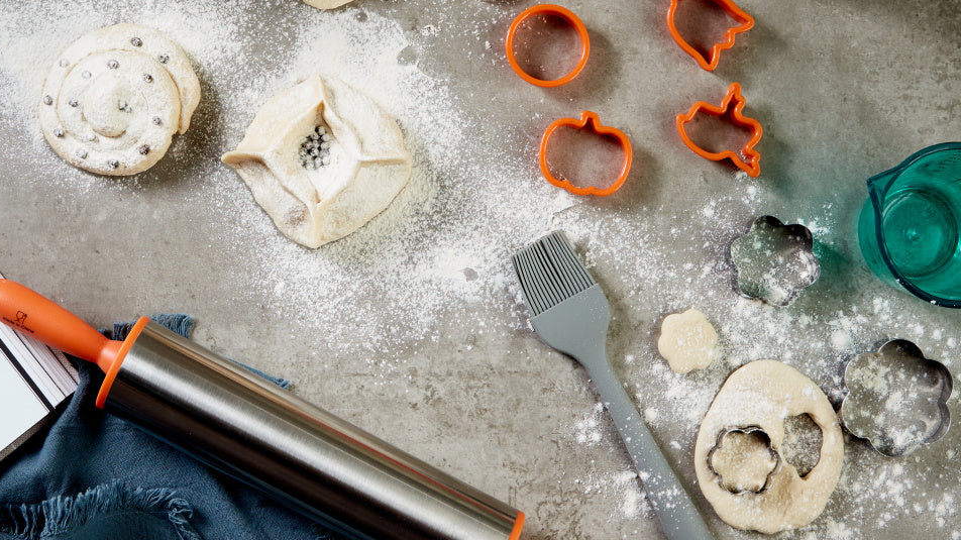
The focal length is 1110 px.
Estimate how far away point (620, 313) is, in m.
0.577
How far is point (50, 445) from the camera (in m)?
0.554
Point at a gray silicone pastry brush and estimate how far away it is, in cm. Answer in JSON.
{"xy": [584, 342], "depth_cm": 56.1}
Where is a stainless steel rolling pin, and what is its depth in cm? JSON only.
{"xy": [312, 463], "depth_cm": 52.6}
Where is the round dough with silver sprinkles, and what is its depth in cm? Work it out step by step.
Pixel: (118, 100)
Edge pixels: (51, 148), (182, 49)
Apparent size = √((182 - 51)² + (148 - 49)²) = 164 px
True size ≈ 8.5 cm
Depth = focal length × true size / apparent size = 1110 × 8.5 / 164 = 57.5 cm
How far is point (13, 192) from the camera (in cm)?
58.0
